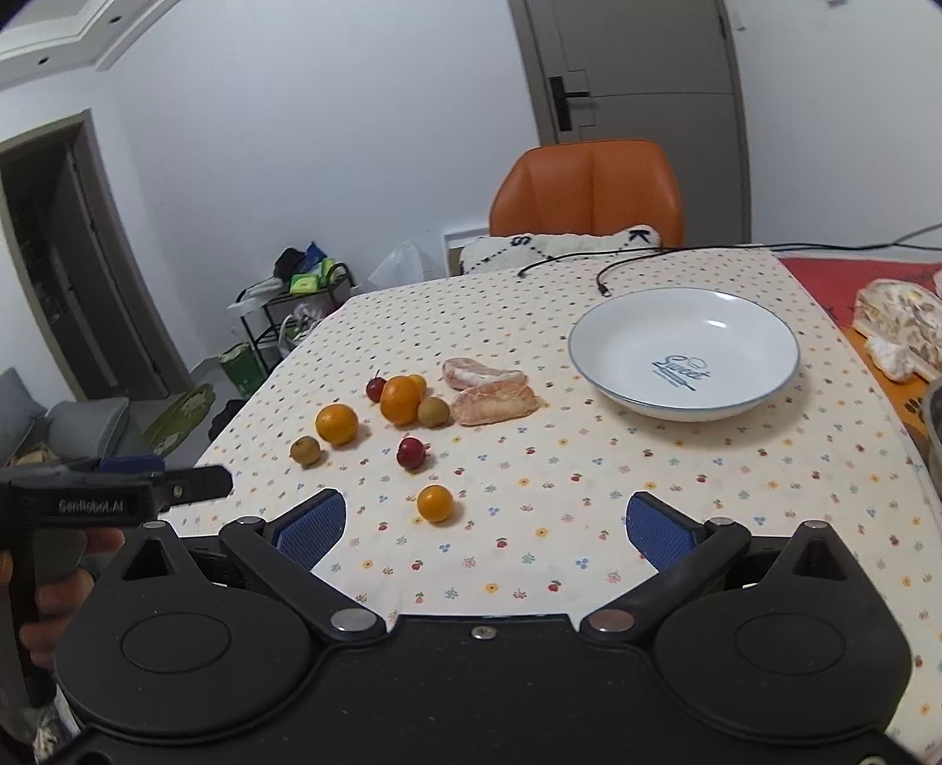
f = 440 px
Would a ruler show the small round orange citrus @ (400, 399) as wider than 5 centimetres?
No.
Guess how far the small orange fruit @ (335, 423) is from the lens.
I'd estimate 37.5 centimetres.
